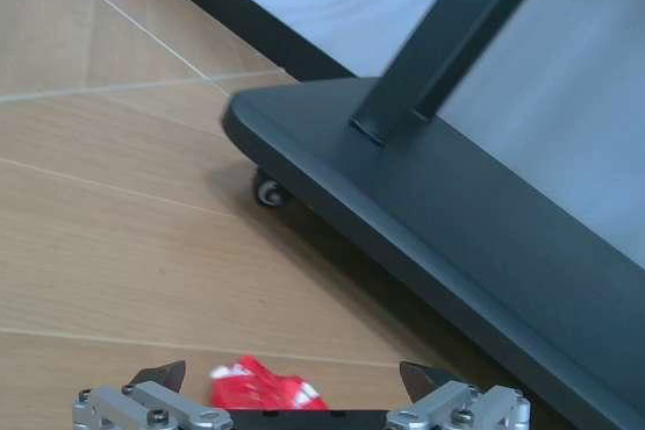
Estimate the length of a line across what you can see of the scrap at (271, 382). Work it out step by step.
Real size ≈ 5.2 cm
Edge pixels: (212, 382), (307, 382)
Size in pixels = 307 − 212 = 95 px
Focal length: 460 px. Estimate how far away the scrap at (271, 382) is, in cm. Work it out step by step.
Distance from the camera = focal length × real size ÷ size in pixels = 460 × 5.2 ÷ 95 = 25.2 cm
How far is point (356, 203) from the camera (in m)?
0.330
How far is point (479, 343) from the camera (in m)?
0.319
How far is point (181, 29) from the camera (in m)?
0.672
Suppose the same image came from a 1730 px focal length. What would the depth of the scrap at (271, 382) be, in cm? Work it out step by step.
Distance from the camera = focal length × real size ÷ size in pixels = 1730 × 5.2 ÷ 95 = 94.7 cm
